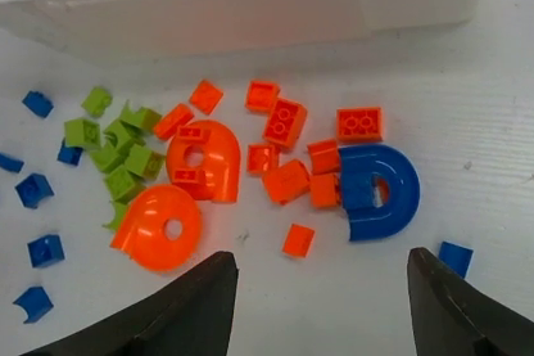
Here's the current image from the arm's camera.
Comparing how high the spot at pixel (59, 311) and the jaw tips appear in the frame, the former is lower.
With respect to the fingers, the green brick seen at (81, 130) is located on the left.
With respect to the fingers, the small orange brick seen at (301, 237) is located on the left.
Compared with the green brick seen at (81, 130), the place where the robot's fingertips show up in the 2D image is lower.
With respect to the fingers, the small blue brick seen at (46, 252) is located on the left.
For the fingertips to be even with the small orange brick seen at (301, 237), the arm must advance 2.8 in.
